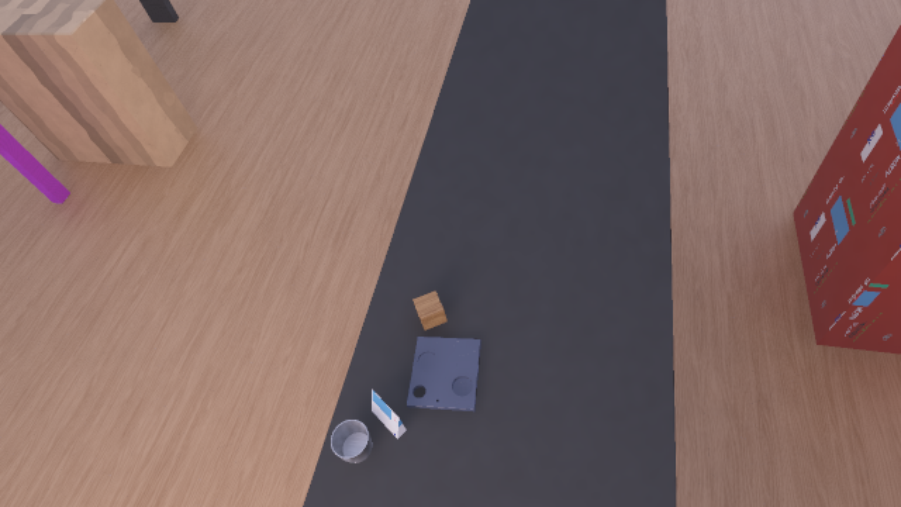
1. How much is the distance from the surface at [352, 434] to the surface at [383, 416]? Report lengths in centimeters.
~6cm
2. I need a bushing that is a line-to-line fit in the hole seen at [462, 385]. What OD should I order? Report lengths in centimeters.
~3cm
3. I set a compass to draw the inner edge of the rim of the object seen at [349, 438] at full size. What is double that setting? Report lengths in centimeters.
~5cm
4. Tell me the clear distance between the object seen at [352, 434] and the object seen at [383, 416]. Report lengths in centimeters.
~3cm
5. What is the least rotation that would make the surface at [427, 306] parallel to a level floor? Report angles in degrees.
~1 degree
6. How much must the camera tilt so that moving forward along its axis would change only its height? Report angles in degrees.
~37 degrees
